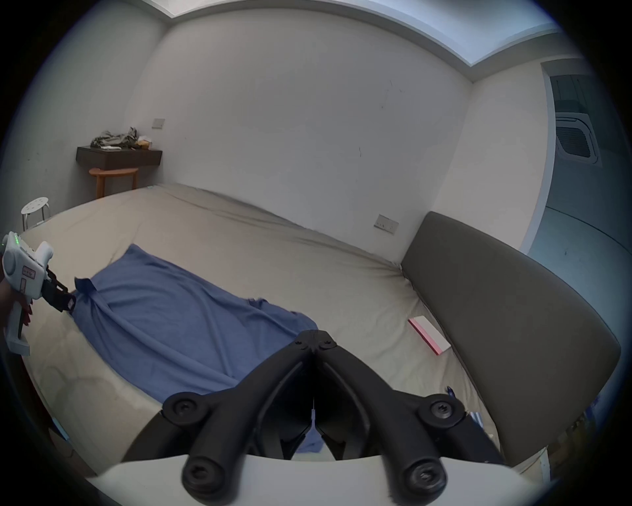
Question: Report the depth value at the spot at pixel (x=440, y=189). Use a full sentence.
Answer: The distance between the lens and the spot at pixel (x=440, y=189) is 117.4 cm.

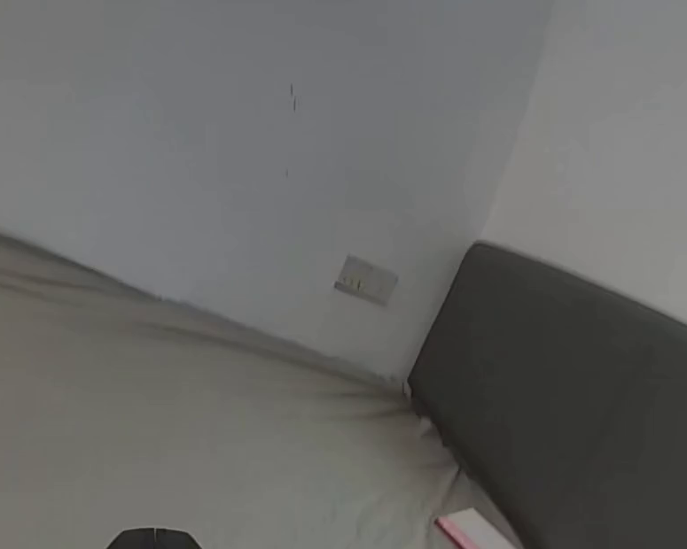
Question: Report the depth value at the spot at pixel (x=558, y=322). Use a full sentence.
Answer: The distance between the lens and the spot at pixel (x=558, y=322) is 107.1 cm.

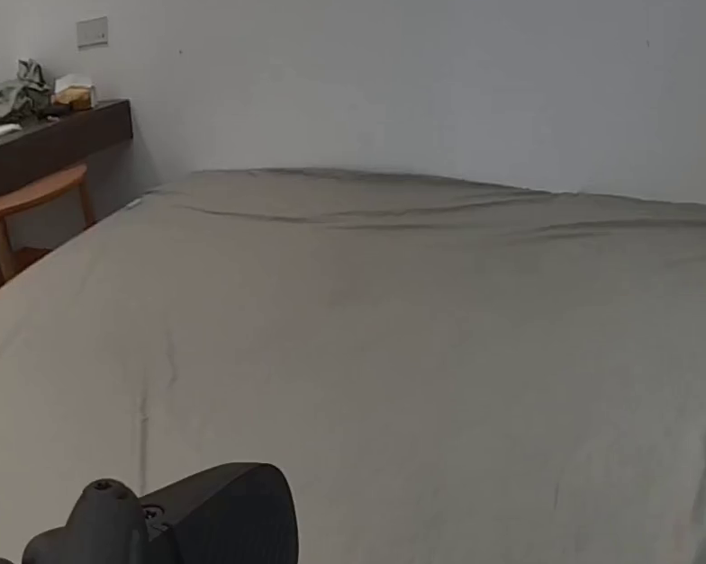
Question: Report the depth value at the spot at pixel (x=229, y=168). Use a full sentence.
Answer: The distance between the lens and the spot at pixel (x=229, y=168) is 169.0 cm.

